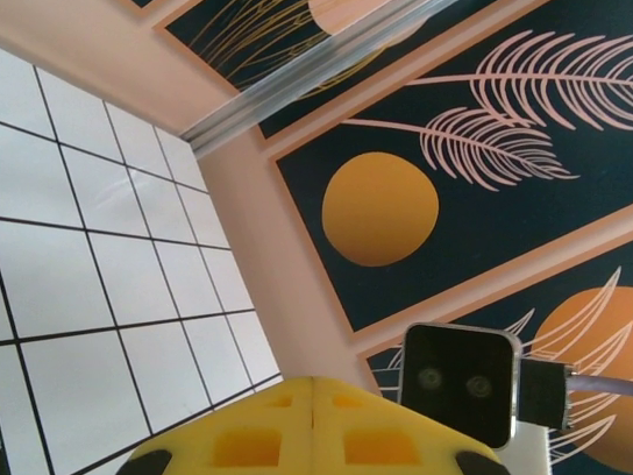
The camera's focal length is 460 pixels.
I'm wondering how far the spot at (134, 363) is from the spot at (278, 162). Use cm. 44.1 centimetres.
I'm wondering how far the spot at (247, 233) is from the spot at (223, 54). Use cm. 27.6 centimetres.
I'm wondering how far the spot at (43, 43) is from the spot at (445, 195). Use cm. 54.7 centimetres.
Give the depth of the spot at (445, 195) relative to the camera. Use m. 0.683 metres.
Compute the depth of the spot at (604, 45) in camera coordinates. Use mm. 635 millimetres.
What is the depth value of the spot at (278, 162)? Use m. 0.768 metres.
